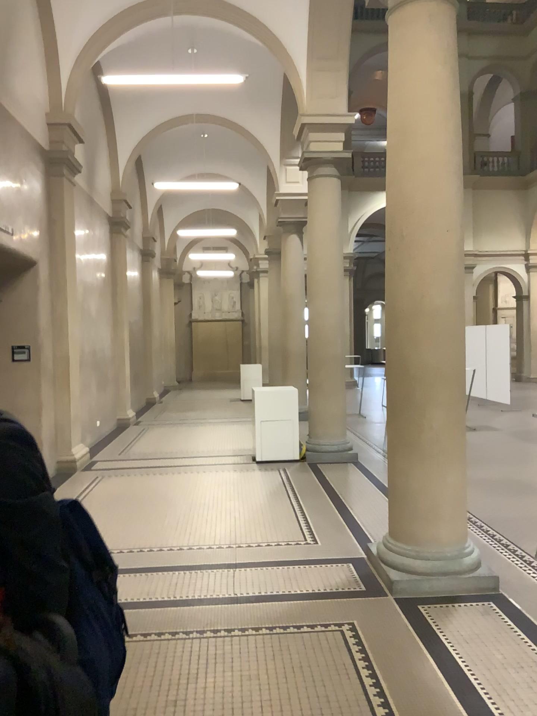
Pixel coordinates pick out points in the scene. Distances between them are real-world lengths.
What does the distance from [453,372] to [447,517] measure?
989 millimetres

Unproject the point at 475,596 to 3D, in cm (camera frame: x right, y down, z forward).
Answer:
(132, 156, 380)

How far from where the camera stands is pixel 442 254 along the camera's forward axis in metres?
3.99

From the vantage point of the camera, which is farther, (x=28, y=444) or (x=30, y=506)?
(x=28, y=444)

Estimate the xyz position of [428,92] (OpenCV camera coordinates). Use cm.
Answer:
(107, -171, 397)

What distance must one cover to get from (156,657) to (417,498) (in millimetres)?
1941

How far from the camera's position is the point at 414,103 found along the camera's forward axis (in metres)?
3.97

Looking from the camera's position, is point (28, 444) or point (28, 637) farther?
point (28, 444)

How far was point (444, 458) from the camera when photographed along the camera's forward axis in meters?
4.02

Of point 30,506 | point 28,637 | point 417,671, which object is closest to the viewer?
point 28,637

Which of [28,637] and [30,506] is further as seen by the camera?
[30,506]

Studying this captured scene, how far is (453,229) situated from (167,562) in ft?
10.3

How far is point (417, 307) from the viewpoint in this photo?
4047 millimetres

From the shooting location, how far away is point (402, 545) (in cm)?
409

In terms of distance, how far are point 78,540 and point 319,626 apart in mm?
2510

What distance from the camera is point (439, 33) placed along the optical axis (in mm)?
3961

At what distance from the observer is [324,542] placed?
4762mm

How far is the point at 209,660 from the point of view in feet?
10.2

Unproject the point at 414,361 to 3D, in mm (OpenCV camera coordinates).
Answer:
(992, 72, 4051)

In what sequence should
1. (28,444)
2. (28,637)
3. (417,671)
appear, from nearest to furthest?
(28,637) < (28,444) < (417,671)

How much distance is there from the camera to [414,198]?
401 cm

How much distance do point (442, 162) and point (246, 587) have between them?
313 centimetres

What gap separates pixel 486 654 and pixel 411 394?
1.61 meters
